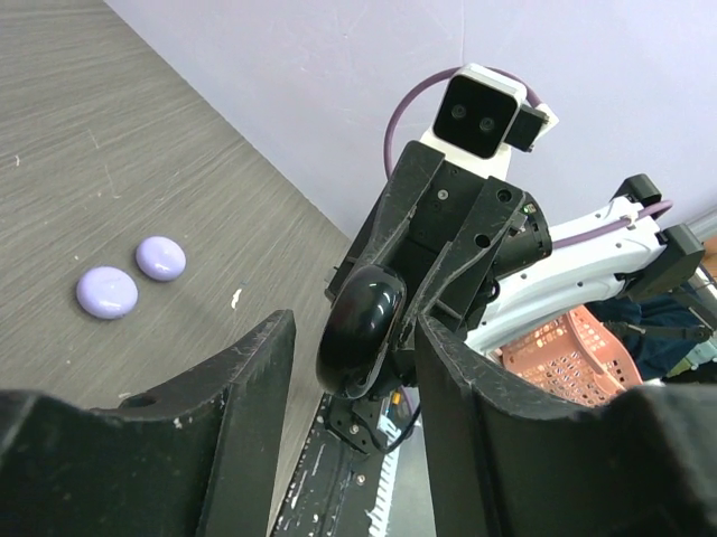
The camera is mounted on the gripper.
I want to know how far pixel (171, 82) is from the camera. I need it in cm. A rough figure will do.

65 centimetres

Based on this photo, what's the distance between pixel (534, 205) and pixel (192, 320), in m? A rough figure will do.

0.34 metres

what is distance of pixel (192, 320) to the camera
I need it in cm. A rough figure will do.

45 centimetres

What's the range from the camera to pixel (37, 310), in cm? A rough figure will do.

35 centimetres

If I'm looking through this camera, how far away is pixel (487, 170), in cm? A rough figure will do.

26 centimetres

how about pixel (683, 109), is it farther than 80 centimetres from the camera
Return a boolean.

false

